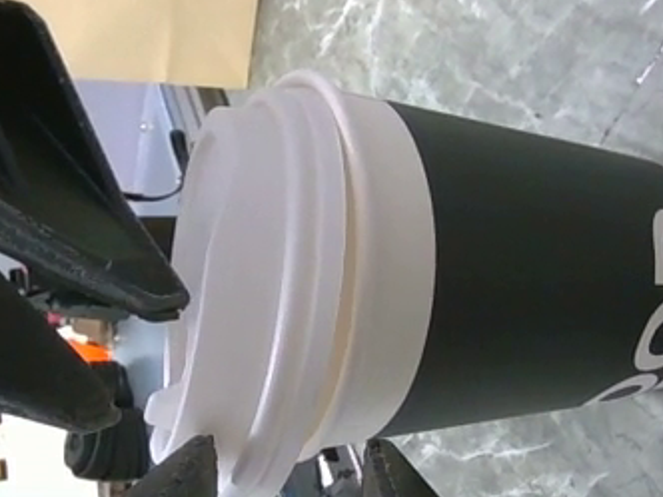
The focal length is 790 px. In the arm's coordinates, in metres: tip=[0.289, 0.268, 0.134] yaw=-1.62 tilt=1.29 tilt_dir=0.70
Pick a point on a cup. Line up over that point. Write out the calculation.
Cup: pixel (398, 270)
Spot straight below the gripper: (289, 454)
Offset right in the image ≈ 0.016 m
Offset up in the image ≈ 0.035 m
Image right, in the arm's axes = (cos(yaw), sin(yaw)) = (cos(-1.62), sin(-1.62)) = (-0.049, -0.999)
Image up, in the arm's axes = (-sin(yaw), cos(yaw)) = (0.999, -0.049)
Move = offset right × image right + offset up × image up = 0.016 × (-0.049, -0.999) + 0.035 × (0.999, -0.049) = (0.034, -0.018) m
Target = tip + move = (0.289, 0.268) + (0.034, -0.018) = (0.323, 0.250) m
Length of the move = √(0.034² + (-0.018)²) = 0.038 m
Lined up before moving (within 0.02 m)? 0.038 ≥ 0.02, so no
